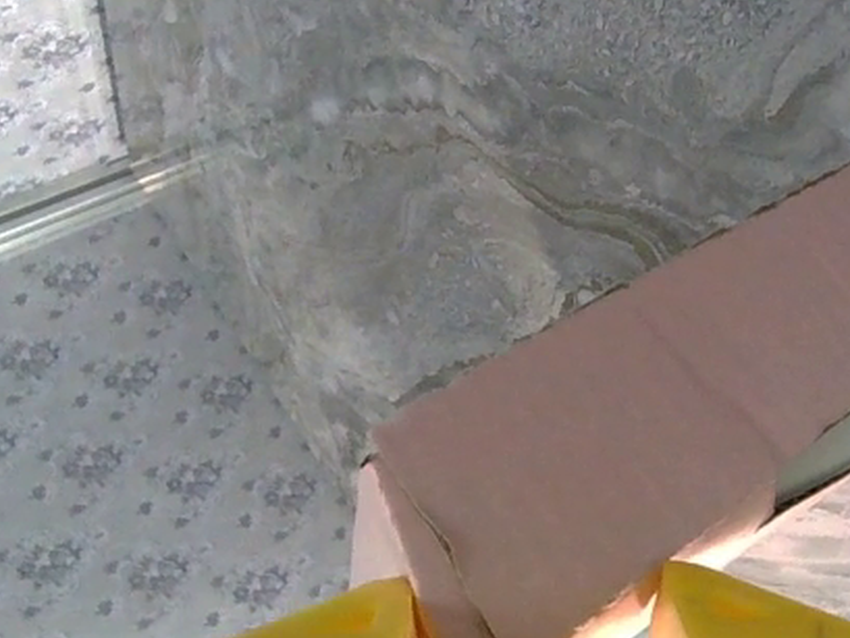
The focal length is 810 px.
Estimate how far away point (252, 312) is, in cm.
67.3
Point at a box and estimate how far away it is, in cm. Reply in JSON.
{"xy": [641, 435], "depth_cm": 9.8}
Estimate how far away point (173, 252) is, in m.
0.822
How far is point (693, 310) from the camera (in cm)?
10.9
